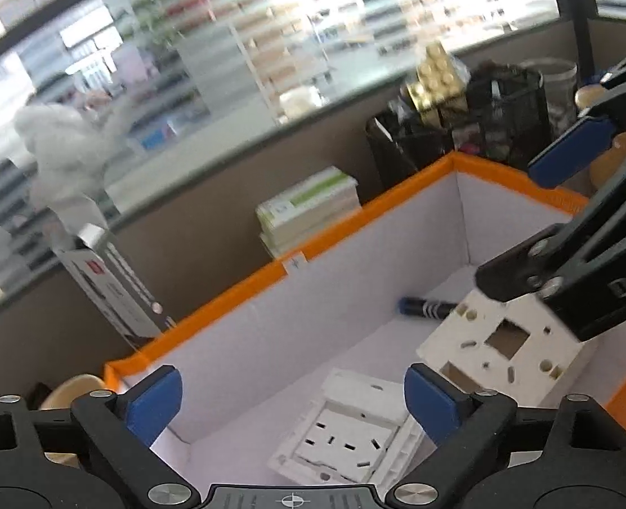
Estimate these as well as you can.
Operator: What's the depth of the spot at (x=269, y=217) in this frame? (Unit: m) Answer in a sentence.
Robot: In this image, the depth of the spot at (x=269, y=217) is roughly 0.395 m.
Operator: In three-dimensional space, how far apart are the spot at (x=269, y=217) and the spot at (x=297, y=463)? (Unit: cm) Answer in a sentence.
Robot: The real-world distance between the spot at (x=269, y=217) and the spot at (x=297, y=463) is approximately 23.3 cm.
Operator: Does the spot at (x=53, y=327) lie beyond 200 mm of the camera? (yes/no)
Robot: Yes
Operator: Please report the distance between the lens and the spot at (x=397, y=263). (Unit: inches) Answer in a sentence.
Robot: Looking through the camera, the spot at (x=397, y=263) is about 12.1 in away.
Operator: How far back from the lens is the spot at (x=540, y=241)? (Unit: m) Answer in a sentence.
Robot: The spot at (x=540, y=241) lies at roughly 0.134 m from the camera.
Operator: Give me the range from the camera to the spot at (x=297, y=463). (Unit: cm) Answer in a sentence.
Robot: The estimated depth of the spot at (x=297, y=463) from the camera is 22.9 cm.
